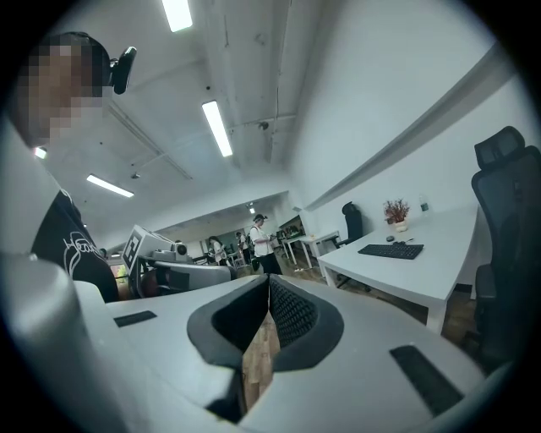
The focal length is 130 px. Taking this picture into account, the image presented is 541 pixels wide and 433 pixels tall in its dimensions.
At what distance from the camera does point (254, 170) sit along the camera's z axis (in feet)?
11.41

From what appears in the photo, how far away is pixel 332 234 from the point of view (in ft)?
7.50

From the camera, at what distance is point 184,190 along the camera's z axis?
10.567 ft

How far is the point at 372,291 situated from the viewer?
113.6cm

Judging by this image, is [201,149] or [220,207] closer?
[201,149]

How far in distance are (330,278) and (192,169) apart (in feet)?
11.92

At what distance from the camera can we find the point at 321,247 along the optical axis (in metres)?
3.06

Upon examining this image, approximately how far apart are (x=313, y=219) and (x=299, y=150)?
5.861 feet

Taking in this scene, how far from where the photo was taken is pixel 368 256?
2.173 ft

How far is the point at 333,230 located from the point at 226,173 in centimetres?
307.8

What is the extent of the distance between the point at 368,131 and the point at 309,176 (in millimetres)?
1561

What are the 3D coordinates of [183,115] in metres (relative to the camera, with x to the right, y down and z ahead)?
(-1.444, -1.654, 1.537)

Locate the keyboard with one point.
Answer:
(390, 249)

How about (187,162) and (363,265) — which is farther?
(187,162)

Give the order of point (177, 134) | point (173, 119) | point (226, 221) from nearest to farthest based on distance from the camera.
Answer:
1. point (173, 119)
2. point (177, 134)
3. point (226, 221)

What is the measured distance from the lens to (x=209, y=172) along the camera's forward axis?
3263 mm

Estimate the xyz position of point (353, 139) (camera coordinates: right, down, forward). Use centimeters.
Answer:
(92.3, -84.5, 116.0)

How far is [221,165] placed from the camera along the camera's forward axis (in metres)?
3.15
